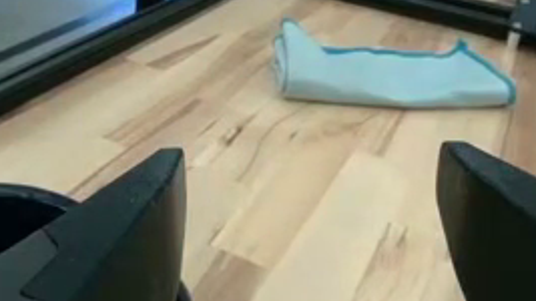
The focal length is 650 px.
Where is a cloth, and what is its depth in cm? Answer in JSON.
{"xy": [370, 77], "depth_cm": 55.8}
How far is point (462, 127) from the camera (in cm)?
52.4
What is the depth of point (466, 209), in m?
0.094
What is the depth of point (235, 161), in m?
0.441
